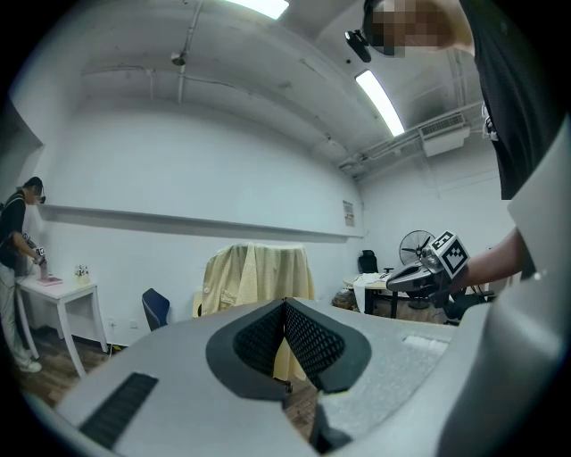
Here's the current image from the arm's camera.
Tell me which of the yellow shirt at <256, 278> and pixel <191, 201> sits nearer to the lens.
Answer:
yellow shirt at <256, 278>
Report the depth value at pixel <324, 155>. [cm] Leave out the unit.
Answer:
255
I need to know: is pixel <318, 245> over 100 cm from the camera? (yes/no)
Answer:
yes
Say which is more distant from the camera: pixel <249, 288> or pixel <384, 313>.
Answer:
pixel <384, 313>
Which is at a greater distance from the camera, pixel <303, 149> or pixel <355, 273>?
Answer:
pixel <355, 273>
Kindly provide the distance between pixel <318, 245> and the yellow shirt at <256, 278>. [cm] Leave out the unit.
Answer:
197
